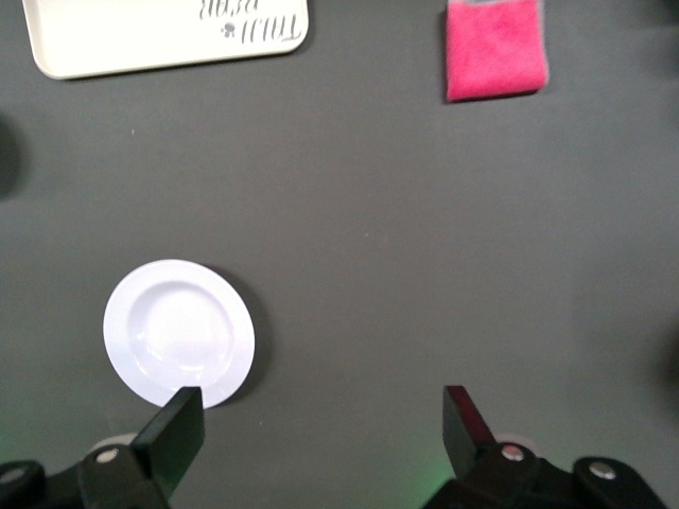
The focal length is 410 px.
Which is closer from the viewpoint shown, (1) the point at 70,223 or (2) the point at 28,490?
(2) the point at 28,490

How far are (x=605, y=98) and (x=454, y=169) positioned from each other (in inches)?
8.07

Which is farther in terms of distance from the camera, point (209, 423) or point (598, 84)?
point (209, 423)

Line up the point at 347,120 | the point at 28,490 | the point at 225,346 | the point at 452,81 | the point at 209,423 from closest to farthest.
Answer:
1. the point at 28,490
2. the point at 452,81
3. the point at 347,120
4. the point at 225,346
5. the point at 209,423

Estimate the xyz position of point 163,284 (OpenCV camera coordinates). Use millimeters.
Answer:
(-251, 40, 574)

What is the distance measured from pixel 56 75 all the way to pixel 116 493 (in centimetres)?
65.6

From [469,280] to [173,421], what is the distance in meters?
0.495

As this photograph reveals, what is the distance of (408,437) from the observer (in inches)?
23.89

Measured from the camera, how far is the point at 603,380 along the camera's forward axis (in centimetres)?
57.1

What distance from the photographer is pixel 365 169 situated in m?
0.553

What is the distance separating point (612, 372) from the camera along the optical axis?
56.9 centimetres

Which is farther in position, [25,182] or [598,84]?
[25,182]

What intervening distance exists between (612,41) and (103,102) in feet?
2.214

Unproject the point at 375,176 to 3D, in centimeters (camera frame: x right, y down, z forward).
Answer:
(4.4, -10.7, 55.3)

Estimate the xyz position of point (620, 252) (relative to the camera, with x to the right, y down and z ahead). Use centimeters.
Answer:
(37.1, -0.4, 54.3)

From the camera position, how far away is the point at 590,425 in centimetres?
58.2

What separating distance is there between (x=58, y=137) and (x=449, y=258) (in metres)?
0.580

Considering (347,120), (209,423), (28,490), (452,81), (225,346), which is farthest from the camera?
(209,423)

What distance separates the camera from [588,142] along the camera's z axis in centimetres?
52.5

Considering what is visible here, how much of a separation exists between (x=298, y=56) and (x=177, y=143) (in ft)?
0.671

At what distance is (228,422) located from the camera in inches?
24.80

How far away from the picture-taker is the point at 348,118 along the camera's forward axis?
0.544 meters

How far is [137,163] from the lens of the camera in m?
0.579
